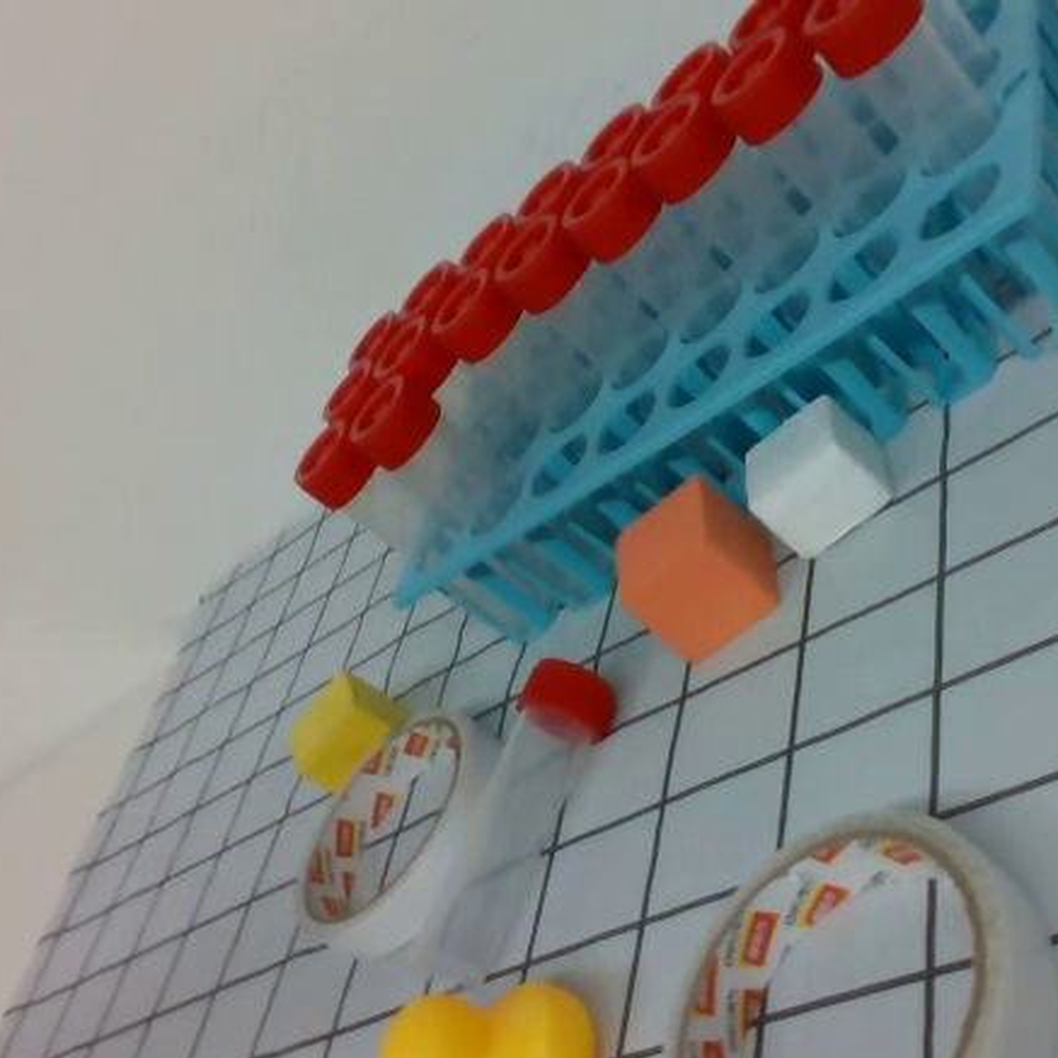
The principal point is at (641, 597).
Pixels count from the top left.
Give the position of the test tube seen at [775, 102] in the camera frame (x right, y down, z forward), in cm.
(3.7, -13.7, 40.4)
